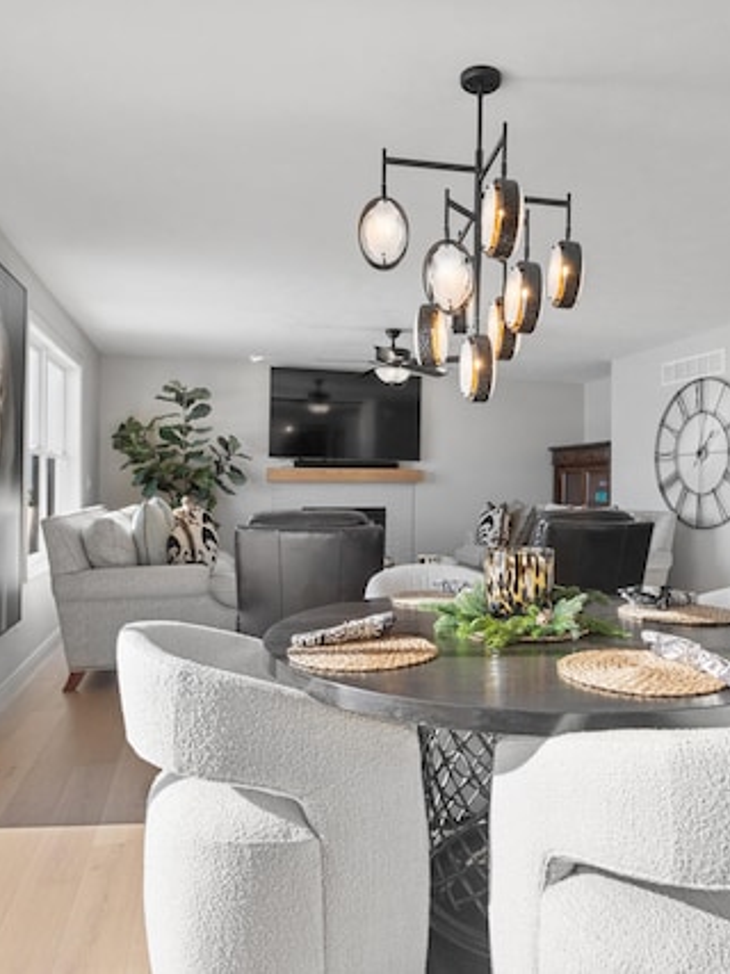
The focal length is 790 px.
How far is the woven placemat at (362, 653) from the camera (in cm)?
144.5
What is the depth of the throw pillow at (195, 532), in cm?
448.0
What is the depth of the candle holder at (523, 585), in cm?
181.8
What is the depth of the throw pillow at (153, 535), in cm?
439.6
